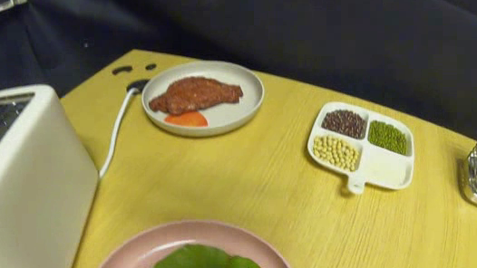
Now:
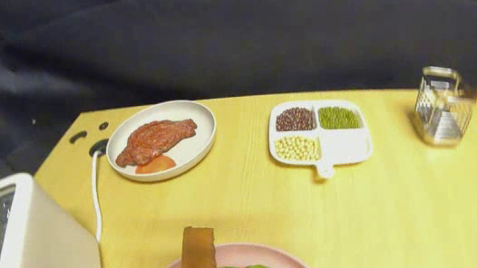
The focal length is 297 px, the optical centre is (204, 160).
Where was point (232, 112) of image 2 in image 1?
[283, 93]
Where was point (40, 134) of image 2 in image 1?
[87, 58]
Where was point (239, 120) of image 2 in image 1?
[287, 104]
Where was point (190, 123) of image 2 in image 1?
[237, 90]
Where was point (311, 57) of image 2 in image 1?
[383, 65]
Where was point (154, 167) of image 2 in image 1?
[184, 121]
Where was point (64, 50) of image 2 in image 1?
out of view
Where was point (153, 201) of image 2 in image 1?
[171, 154]
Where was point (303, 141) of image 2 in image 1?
[344, 147]
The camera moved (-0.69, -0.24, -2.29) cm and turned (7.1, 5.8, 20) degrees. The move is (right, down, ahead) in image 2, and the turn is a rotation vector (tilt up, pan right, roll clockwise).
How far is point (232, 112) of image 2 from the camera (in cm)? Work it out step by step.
Same point in image 1: (283, 93)
Lens distortion: too large to triangulate
Depth: about 55.0 cm
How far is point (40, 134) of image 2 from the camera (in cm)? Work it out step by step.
Same point in image 1: (87, 58)
Lens distortion: too large to triangulate
Depth: about 80.8 cm
